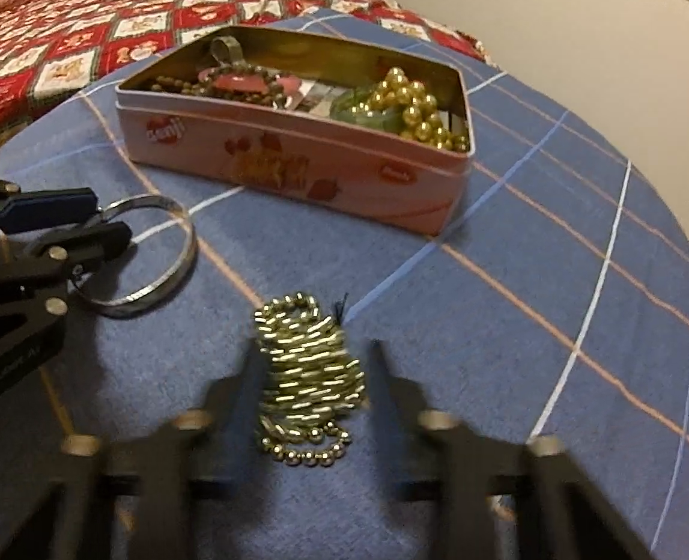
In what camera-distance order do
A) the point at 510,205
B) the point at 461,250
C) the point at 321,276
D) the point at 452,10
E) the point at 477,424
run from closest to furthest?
the point at 477,424, the point at 321,276, the point at 461,250, the point at 510,205, the point at 452,10

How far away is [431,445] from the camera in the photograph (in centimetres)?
7.5

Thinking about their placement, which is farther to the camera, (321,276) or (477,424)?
(321,276)

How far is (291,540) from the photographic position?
9.2cm

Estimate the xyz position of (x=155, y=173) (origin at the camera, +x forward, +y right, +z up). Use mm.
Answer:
(186, -109, 61)

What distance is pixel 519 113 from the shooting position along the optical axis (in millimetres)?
317

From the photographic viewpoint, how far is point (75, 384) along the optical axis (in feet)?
0.344

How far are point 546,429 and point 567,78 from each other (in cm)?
147.0

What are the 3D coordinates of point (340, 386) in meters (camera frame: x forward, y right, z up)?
(0.125, -0.001, -0.037)

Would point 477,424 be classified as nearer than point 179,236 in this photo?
Yes

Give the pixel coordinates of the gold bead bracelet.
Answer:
[307, 377]

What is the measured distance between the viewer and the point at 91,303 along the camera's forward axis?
0.416 feet

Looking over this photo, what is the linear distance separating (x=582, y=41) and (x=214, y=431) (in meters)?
1.539

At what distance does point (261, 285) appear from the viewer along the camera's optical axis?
153mm

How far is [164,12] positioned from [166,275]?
496 millimetres

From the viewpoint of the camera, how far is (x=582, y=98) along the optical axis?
1.043 metres

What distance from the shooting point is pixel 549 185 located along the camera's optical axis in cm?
24.3

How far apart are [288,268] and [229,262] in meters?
0.026
